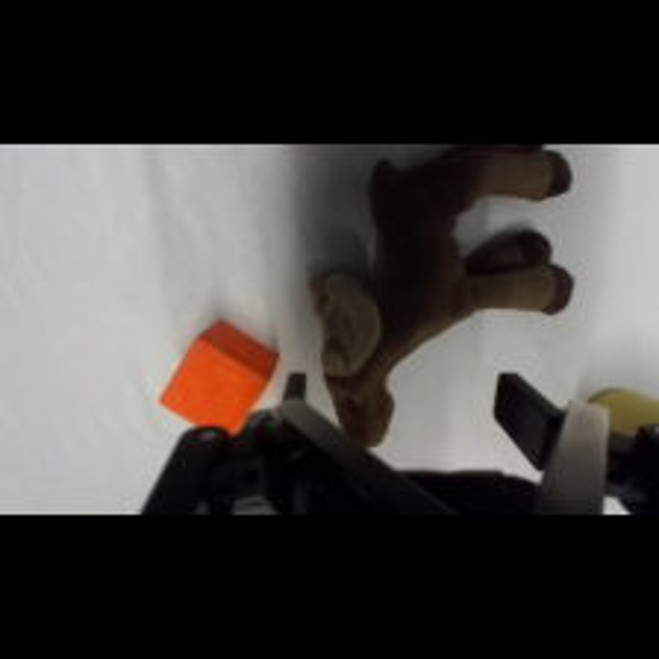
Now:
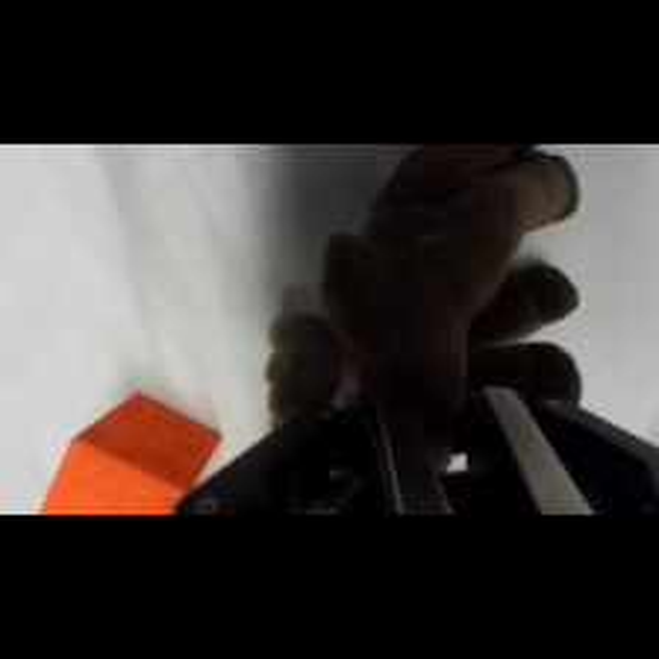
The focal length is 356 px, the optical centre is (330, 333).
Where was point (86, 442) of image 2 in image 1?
[204, 340]
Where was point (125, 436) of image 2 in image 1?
[222, 343]
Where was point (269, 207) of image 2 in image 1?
[331, 190]
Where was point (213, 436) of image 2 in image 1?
[274, 355]
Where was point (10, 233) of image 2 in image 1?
[140, 195]
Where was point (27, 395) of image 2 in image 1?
[136, 317]
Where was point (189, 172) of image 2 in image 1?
[277, 161]
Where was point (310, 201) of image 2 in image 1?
[360, 188]
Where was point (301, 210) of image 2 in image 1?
[354, 194]
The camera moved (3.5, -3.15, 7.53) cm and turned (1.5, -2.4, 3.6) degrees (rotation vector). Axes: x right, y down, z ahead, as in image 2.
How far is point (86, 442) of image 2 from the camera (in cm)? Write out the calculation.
Same point in image 1: (204, 340)
Lens distortion: small
Corrected for the turn = (204, 340) rotated by (-1.5, 2.4, -3.6) degrees = (221, 357)
Shift in x = 221 − 86 = 135 px
Pixels from centre = 221 − 330 = -109 px
Depth = (focal length × move right − pixels from centre × move ahead) ÷ shift = (356 × 3.5 − (-109) × 7.53) ÷ 135 = (1246 − (-820.77)) ÷ 135 = 2066.77 ÷ 135 = 15.3 cm
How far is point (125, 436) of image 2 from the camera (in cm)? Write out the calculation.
Same point in image 1: (222, 343)
Lens distortion: small
Corrected for the turn = (222, 343) rotated by (-1.5, 2.4, -3.6) degrees = (239, 358)
Shift in x = 239 − 125 = 114 px
Pixels from centre = 239 − 330 = -91 px
Depth = (focal length × move right − pixels from centre × move ahead) ÷ shift = (356 × 3.5 − (-91) × 7.53) ÷ 114 = (1246 − (-685.23)) ÷ 114 = 1931.23 ÷ 114 = 16.9 cm
